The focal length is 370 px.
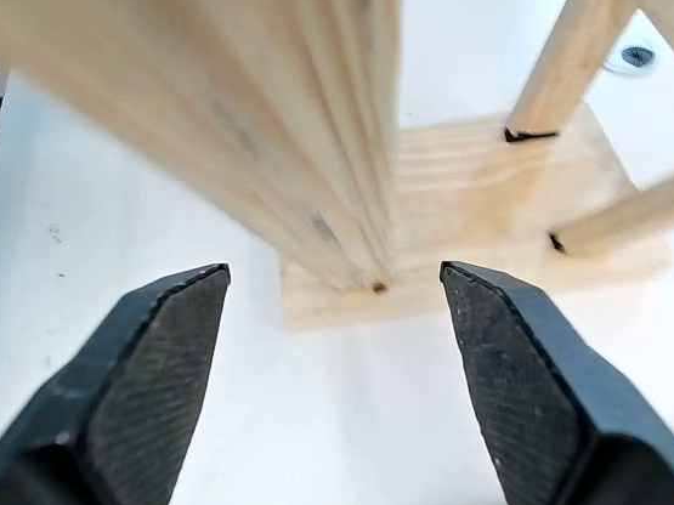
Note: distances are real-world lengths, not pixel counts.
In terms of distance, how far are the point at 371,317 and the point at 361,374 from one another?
0.119ft

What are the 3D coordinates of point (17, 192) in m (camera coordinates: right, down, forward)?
(-0.267, -0.050, 0.303)

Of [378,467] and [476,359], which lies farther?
[378,467]

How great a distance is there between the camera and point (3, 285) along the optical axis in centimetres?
26.7

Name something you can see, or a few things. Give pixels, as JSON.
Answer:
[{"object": "leg", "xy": [238, 114]}]

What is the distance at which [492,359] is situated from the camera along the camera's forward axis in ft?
0.243

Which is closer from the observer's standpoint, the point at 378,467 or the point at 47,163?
the point at 378,467

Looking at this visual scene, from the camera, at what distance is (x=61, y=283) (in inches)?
10.44

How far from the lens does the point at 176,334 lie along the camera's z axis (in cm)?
7.2

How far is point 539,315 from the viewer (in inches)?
2.58

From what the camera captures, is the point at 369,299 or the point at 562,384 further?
the point at 369,299

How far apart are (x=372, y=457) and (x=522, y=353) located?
17.6 cm

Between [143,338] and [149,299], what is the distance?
1.0cm

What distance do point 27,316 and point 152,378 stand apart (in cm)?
26.9

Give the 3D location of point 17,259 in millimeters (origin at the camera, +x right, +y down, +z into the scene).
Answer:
(-244, 5, 276)

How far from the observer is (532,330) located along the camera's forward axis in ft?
0.205

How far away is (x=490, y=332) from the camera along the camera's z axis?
2.96 inches

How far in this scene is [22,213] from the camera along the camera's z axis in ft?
0.964
